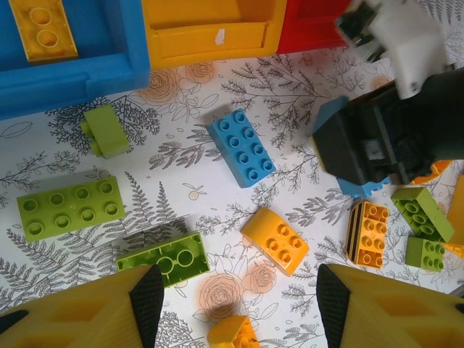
Which edge of the photo, left or right, is the lime green brick at (x=417, y=206) nearer to?
Answer:
Right.
Turned upside down, would this picture show the lime green brick at (x=417, y=206) on the gripper's right?
Answer:
No.
Is the claim 'the blue container at (x=112, y=64) is not on the left side of the photo' correct?
Answer:
No.
